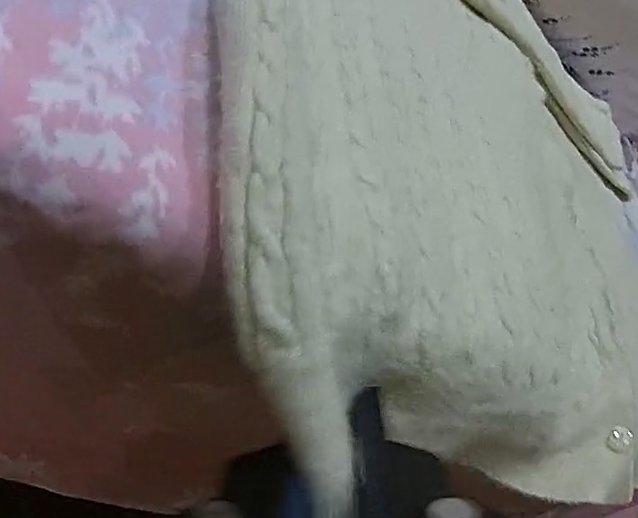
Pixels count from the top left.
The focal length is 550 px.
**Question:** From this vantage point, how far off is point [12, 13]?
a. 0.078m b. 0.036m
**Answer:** a. 0.078m

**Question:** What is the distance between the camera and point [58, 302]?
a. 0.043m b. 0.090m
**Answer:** b. 0.090m

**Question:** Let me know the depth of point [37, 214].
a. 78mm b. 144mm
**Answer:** a. 78mm

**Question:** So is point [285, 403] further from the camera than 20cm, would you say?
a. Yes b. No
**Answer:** b. No

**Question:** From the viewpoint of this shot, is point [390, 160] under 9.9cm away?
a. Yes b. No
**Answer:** b. No

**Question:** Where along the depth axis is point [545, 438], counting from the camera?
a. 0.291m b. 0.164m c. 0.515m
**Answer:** b. 0.164m

